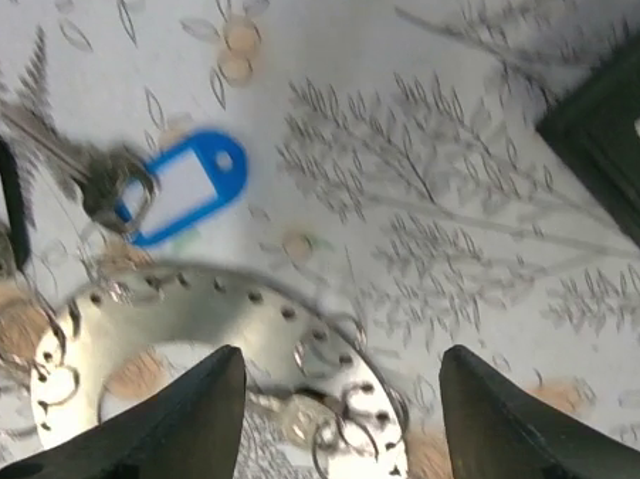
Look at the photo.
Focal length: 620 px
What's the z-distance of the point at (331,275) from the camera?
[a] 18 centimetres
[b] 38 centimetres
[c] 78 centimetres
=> [a]
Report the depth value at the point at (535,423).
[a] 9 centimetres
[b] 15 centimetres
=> [a]
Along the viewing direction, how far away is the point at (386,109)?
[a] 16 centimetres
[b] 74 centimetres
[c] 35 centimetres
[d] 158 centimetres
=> [a]
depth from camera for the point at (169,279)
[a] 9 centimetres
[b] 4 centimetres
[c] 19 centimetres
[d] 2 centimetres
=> [c]
